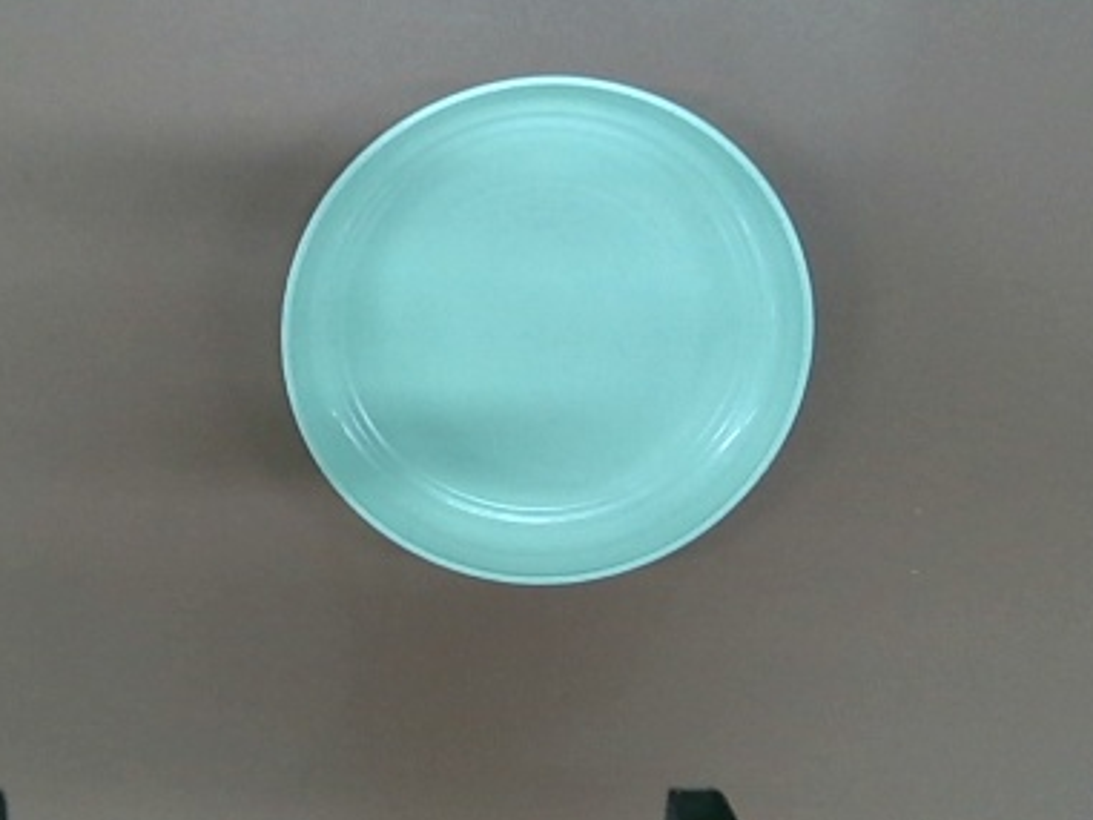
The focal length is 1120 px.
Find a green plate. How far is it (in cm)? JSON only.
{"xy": [546, 325], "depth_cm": 43.4}
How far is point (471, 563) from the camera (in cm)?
44.8
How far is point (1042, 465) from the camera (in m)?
0.45
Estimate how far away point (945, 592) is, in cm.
46.8
